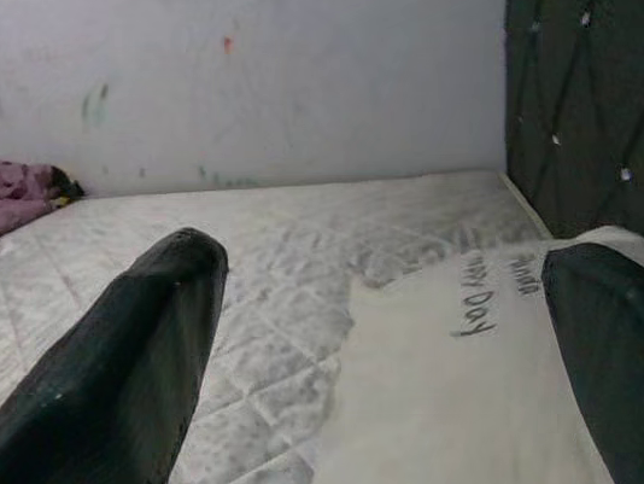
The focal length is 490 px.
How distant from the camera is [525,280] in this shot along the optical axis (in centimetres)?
38.5

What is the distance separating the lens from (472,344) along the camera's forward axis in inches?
13.09

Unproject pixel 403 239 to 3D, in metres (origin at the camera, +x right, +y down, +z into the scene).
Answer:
(0.154, -0.005, 0.920)

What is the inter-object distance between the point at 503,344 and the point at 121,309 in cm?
30.5

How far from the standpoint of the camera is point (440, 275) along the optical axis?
17.87 inches

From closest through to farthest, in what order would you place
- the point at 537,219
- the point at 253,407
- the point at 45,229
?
the point at 253,407
the point at 537,219
the point at 45,229

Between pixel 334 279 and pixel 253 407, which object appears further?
pixel 334 279

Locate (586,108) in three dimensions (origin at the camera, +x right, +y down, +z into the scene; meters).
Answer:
(0.359, -0.182, 0.645)

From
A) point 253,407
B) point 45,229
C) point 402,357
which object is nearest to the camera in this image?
point 402,357

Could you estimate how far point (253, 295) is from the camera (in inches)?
31.03

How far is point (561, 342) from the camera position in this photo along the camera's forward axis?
9.7 centimetres

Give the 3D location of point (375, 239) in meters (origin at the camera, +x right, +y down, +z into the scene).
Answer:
(0.103, -0.005, 0.937)

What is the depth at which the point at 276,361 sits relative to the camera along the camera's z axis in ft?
2.02

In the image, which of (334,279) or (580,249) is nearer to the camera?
(580,249)

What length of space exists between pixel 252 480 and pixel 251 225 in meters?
0.70

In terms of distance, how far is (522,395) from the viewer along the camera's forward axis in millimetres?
282

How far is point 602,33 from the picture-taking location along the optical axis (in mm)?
579

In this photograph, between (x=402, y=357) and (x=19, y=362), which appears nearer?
(x=402, y=357)

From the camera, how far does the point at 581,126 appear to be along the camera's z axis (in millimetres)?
671

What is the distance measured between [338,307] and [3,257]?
2.690 feet

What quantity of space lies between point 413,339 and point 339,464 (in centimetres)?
10.1

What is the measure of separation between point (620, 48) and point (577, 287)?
1.896 ft

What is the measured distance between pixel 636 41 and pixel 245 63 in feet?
3.25
